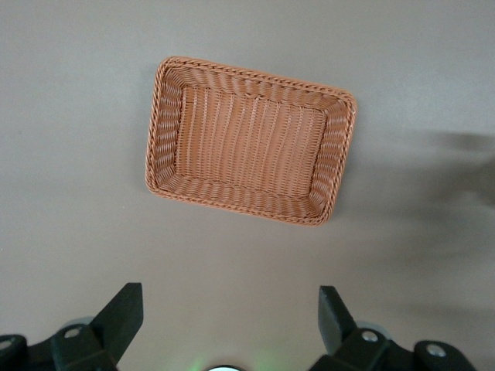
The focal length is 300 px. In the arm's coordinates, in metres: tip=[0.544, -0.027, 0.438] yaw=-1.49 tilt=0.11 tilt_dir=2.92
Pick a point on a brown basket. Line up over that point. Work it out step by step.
Brown basket: pixel (244, 141)
Going straight down, the gripper lands at: (251, 178)
Offset right in the picture ~ -0.012 m
Offset up in the picture ~ 0.073 m
Picture right, in the arm's axes = (cos(yaw), sin(yaw)) = (cos(-1.49), sin(-1.49)) = (0.081, -0.997)
Picture up, in the arm's axes = (-sin(yaw), cos(yaw)) = (0.997, 0.081)
Move = offset right * picture right + offset up * picture up = -0.012 * (0.081, -0.997) + 0.073 * (0.997, 0.081) = (0.072, 0.018) m
Goal = tip + move = (0.544, -0.027) + (0.072, 0.018) = (0.616, -0.009) m
Distance to move = sqrt(0.072**2 + 0.018**2) = 0.074 m
Lined up already (within 0.02 m)? 0.074 >= 0.02, so no
